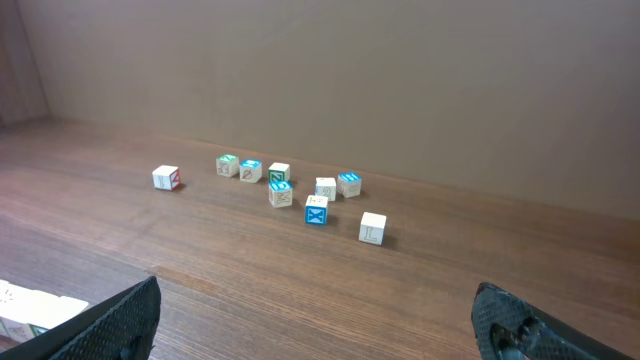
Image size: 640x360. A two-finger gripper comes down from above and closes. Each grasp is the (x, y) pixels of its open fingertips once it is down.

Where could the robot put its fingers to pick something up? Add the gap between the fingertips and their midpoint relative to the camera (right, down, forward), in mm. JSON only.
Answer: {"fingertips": [[262, 206], [299, 194]], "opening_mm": 67, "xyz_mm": [-55, 33, 506]}

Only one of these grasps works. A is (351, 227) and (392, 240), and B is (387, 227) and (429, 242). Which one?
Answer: A

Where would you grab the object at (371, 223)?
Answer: [[353, 229], [390, 237]]

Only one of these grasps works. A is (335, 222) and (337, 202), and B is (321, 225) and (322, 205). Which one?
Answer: B

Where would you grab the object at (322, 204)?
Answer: [[299, 213], [333, 216]]

